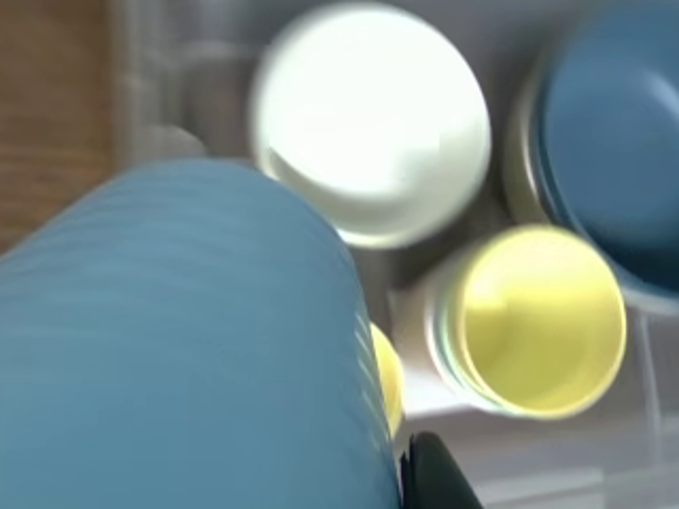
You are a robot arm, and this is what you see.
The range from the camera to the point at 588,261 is 294 mm.
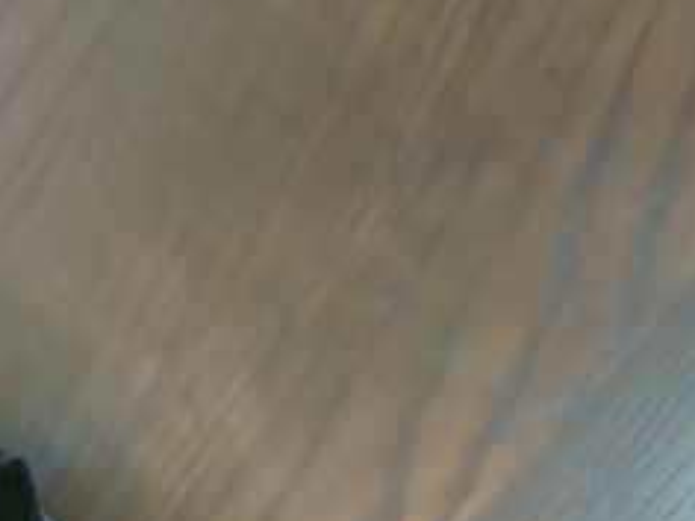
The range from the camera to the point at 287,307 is 322 mm.
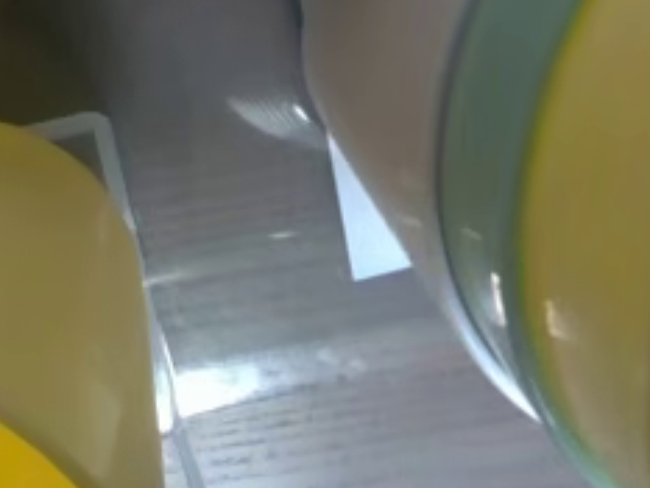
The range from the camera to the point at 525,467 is 224 mm.
